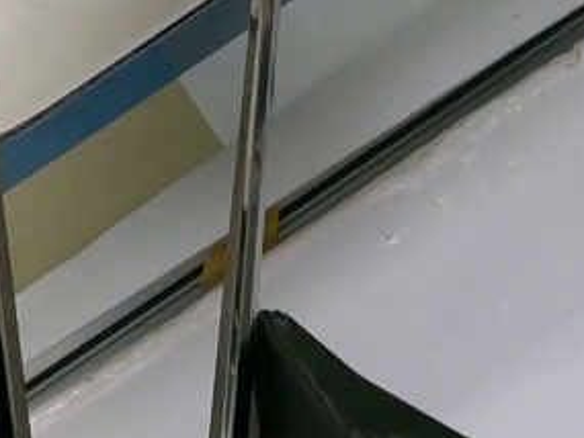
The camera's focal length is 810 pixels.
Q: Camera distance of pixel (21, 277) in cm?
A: 28.2 centimetres
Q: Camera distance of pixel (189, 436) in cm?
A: 32.8 centimetres
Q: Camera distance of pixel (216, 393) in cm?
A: 31.9 centimetres
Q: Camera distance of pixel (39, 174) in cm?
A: 27.0 centimetres
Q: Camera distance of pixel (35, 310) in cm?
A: 28.9 centimetres
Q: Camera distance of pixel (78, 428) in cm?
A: 31.0 centimetres
